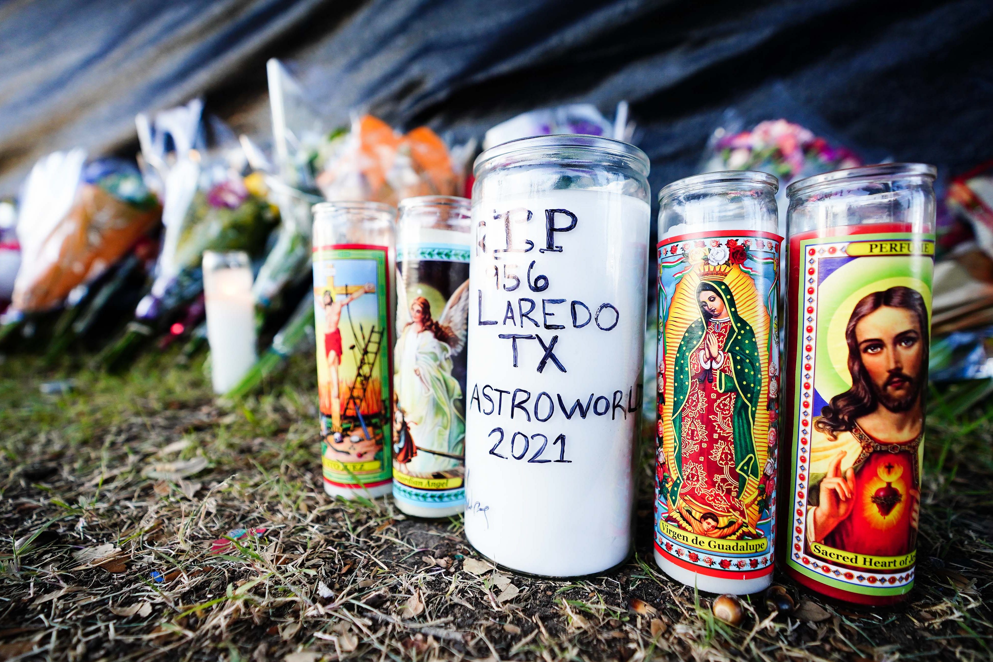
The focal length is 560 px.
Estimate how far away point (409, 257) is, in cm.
34.8
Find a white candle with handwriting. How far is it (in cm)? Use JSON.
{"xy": [554, 362], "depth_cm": 30.0}
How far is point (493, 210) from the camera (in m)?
0.308
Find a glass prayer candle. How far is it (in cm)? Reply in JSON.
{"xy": [857, 378], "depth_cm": 28.0}
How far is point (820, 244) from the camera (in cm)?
28.5
